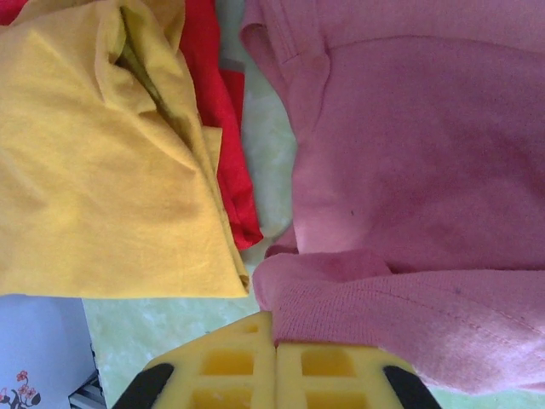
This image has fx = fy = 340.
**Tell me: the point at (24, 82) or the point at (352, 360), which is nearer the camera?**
the point at (352, 360)

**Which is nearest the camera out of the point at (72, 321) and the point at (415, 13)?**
the point at (415, 13)

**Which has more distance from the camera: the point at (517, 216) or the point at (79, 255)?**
the point at (79, 255)

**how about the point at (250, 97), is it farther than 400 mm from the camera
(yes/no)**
no

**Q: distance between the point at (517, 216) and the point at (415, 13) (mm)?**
126 mm

